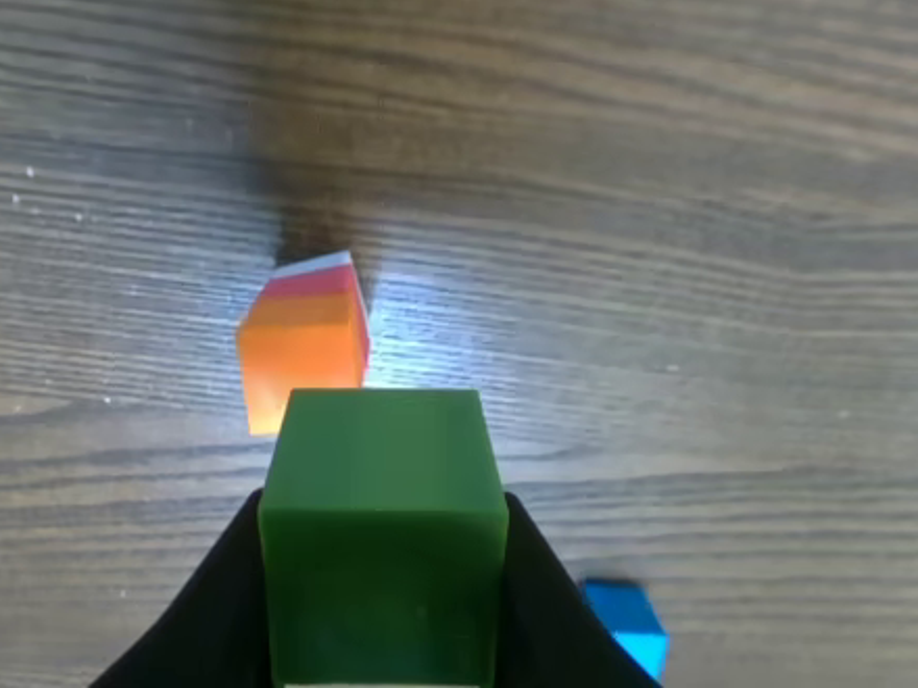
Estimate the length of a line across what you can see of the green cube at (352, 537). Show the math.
Physical size: about 2.6 cm
Opposite edges: (261, 537), (505, 537)
Size in the image = 505 - 261 = 244 px
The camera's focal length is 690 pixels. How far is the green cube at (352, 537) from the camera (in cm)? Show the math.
Depth = focal length * physical size / size in the image = 690 * 2.6 / 244 = 7.4 cm
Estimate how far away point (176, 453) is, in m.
0.246
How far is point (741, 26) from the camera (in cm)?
20.8
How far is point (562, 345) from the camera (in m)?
0.234
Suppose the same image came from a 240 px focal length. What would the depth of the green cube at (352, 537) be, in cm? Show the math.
Depth = focal length * physical size / size in the image = 240 * 2.6 / 244 = 2.6 cm
